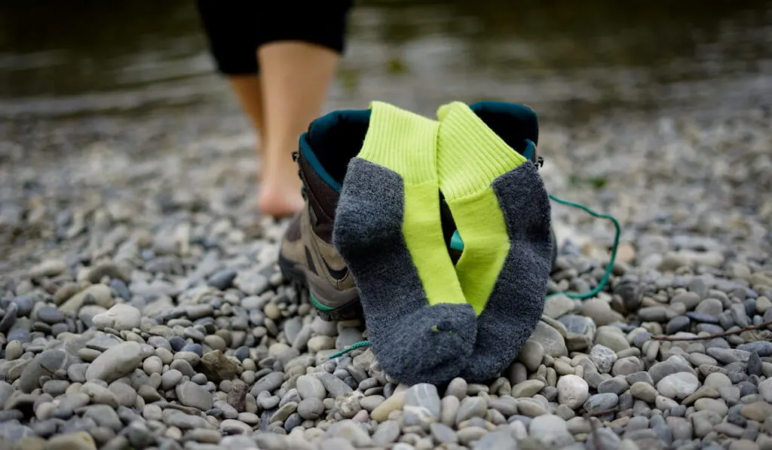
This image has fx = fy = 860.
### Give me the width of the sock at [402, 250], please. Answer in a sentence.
A gripper closing on the sock at [402, 250] needs an opening of about 3.6 in.

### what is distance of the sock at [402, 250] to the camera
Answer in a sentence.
From the look of it, the sock at [402, 250] is 31.1 in from the camera.

